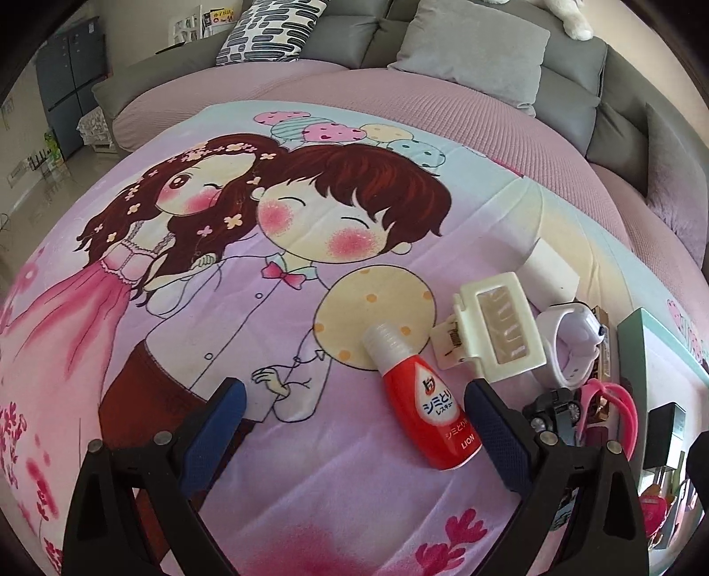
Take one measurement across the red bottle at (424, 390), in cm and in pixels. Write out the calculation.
Physical size ≈ 2.4 cm
Endpoints: (394, 411), (441, 379)
Apparent size = sqrt((441 - 394)^2 + (411 - 379)^2) = 57 px
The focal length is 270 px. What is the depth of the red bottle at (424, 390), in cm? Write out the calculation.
Depth = focal length * physical size / apparent size = 270 * 2.4 / 57 = 11.4 cm
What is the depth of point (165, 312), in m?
0.13
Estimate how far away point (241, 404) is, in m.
0.10
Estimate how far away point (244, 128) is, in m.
0.23
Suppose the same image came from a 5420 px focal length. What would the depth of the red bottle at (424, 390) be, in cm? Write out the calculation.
Depth = focal length * physical size / apparent size = 5420 * 2.4 / 57 = 228.2 cm
